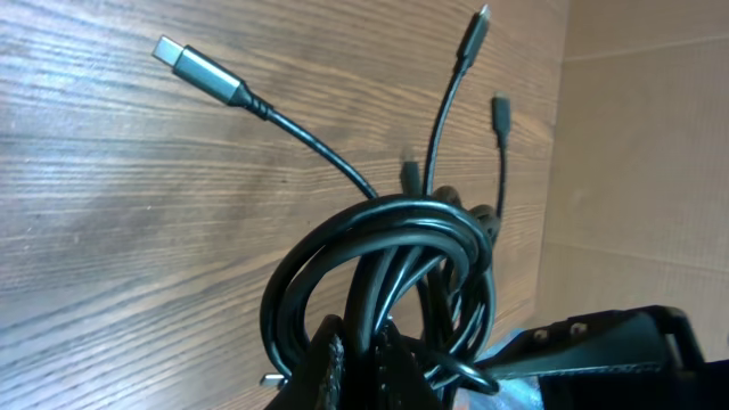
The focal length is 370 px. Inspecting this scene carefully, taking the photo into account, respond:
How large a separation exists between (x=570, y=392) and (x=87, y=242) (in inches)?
11.06

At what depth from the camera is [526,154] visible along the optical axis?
688mm

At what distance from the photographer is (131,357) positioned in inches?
9.83

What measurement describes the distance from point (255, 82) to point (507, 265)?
0.575 meters

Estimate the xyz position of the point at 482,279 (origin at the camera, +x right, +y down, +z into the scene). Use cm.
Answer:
(4.1, 2.6, 12.9)

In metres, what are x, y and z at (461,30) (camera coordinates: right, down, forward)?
(0.126, -0.229, 0.480)

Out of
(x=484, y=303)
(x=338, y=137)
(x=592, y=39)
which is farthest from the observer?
(x=592, y=39)

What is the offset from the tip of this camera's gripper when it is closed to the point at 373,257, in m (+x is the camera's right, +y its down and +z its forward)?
(0.003, -0.020, 0.001)

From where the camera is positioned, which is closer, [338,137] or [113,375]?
[113,375]

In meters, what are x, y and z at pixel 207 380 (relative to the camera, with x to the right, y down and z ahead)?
(-0.125, 0.139, 0.291)

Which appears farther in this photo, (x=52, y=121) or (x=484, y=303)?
(x=52, y=121)

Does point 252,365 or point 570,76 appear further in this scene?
point 570,76

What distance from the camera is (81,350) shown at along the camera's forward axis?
0.228 meters

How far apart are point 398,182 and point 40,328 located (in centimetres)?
32.7

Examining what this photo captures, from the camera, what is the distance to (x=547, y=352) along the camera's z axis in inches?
5.67

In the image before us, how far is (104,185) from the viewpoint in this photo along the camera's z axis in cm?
22.5

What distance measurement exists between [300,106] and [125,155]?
0.458 ft

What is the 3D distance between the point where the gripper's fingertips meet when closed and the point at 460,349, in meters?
0.054

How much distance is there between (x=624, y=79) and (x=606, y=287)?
406 mm

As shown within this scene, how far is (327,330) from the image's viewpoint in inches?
3.23

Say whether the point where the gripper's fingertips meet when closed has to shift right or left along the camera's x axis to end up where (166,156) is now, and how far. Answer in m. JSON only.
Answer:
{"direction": "left", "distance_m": 0.133}

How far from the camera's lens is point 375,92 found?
382 millimetres

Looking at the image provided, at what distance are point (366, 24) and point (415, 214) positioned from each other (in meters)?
0.316

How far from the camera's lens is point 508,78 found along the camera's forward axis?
592 mm

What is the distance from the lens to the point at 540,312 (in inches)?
32.59

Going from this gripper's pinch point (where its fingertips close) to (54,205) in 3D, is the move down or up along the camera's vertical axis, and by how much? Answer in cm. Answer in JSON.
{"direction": "up", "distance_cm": 3.4}

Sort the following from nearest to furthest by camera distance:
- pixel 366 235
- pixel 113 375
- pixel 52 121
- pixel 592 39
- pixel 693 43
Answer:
pixel 366 235
pixel 52 121
pixel 113 375
pixel 693 43
pixel 592 39
